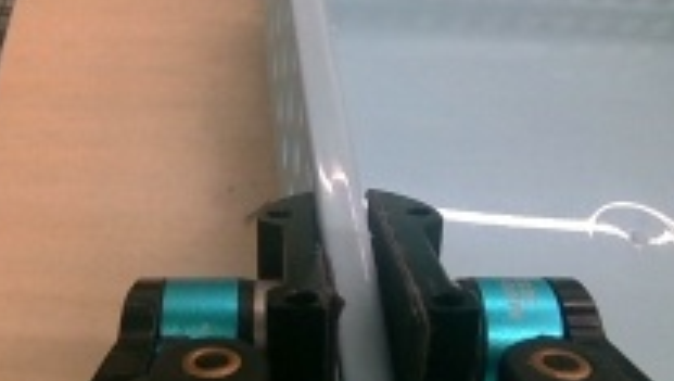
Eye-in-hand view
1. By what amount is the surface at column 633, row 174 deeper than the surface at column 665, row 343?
0.036 meters
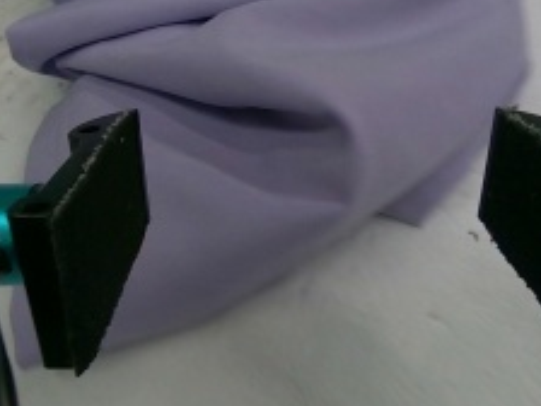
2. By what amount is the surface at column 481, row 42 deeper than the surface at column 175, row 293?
0.024 meters
